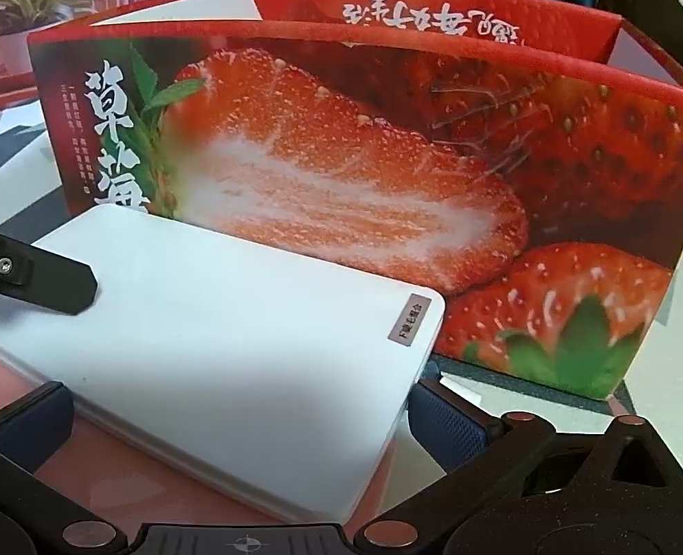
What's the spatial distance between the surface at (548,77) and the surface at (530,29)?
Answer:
Around 21.9 cm
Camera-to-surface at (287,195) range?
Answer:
Around 19.9 cm
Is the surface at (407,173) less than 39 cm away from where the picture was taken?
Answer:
Yes
